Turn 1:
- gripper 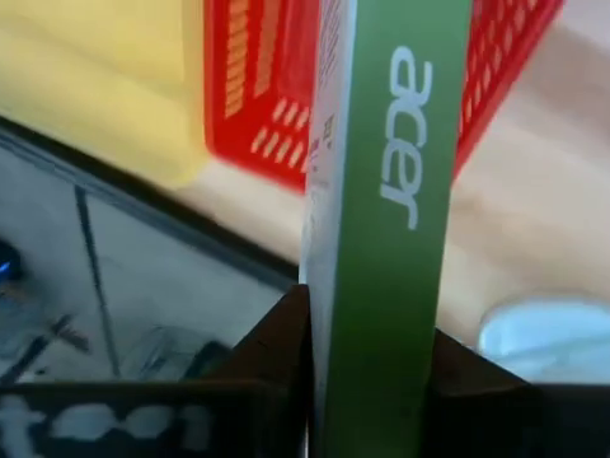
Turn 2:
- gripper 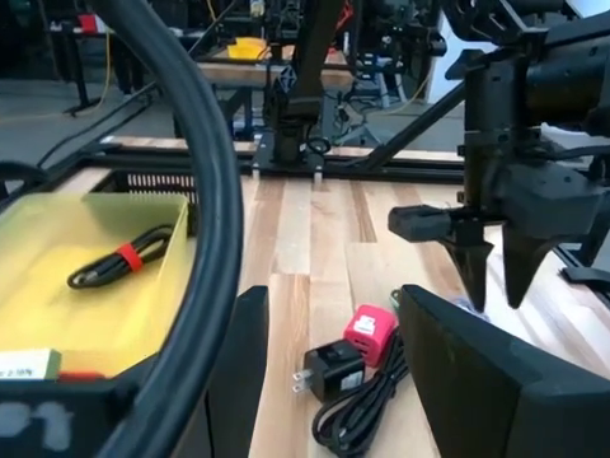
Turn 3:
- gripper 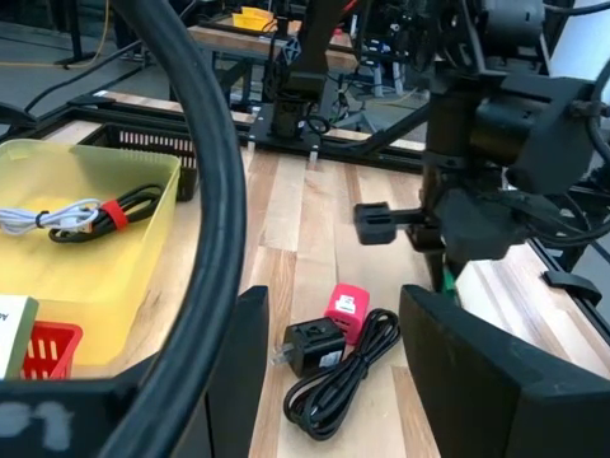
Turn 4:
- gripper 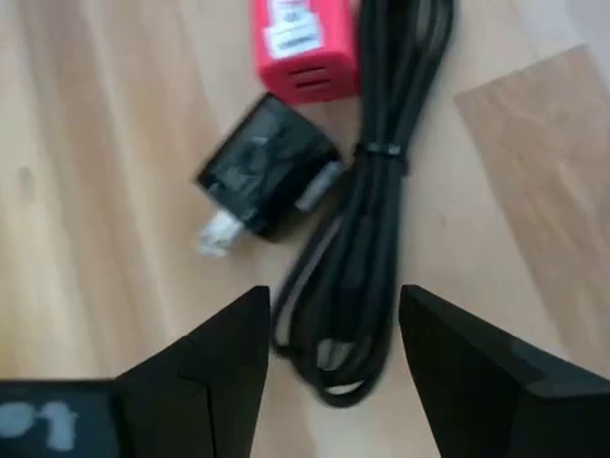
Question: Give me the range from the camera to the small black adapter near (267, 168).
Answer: 12.6 cm

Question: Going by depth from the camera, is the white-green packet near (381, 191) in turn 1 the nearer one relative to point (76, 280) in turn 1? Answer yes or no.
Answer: yes

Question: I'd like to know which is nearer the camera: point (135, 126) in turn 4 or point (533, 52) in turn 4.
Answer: point (533, 52) in turn 4

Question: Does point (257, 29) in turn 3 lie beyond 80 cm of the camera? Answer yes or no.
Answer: yes

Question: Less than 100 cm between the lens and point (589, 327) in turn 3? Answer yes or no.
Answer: yes

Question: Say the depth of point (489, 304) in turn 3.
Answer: 44.1 cm

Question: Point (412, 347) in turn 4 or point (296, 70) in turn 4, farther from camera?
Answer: point (296, 70) in turn 4

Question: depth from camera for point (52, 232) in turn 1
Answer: 243.2 cm

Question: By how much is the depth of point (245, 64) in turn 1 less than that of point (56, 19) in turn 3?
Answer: 421.3 cm

